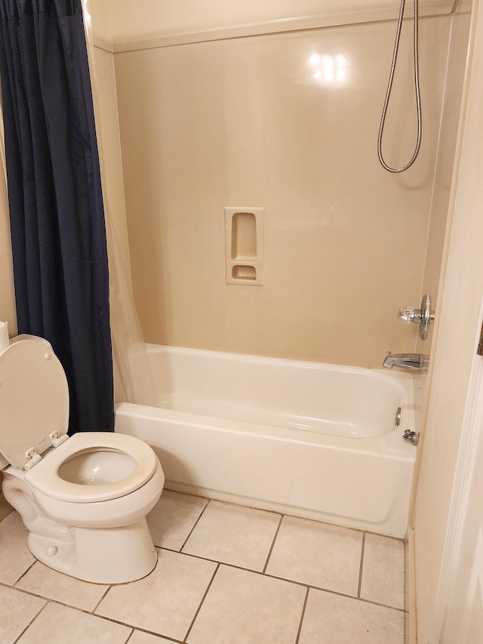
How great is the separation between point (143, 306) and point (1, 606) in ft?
5.19

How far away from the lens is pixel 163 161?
7.87ft

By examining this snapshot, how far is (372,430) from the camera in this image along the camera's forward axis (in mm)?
2258

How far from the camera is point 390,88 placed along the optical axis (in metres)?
1.86

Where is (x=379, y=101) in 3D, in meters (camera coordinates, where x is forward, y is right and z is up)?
(2.01, 0.61, 0.98)

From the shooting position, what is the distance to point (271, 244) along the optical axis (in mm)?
2346

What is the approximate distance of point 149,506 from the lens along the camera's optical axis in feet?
5.07

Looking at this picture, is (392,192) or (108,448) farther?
(392,192)

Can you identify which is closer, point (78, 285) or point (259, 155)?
point (78, 285)

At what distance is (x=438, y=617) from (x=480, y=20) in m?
1.32

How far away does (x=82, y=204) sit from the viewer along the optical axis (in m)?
1.74

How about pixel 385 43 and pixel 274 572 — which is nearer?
pixel 274 572

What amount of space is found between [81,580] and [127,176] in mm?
1930

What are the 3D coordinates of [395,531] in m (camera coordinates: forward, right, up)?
(1.76, 0.60, -0.81)

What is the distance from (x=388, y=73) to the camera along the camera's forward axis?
1.97 metres

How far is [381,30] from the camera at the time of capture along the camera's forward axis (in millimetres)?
1927

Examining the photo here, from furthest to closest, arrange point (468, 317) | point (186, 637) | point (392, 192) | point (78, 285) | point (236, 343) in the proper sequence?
point (236, 343)
point (392, 192)
point (78, 285)
point (186, 637)
point (468, 317)

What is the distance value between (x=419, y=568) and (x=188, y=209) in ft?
6.25

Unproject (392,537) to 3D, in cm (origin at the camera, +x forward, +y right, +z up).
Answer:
(177, 59, -84)

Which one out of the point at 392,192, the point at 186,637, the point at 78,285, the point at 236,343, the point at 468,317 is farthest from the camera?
the point at 236,343

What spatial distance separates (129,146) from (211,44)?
2.15 ft

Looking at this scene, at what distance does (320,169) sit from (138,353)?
1.22 metres

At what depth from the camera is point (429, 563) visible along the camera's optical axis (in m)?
1.17
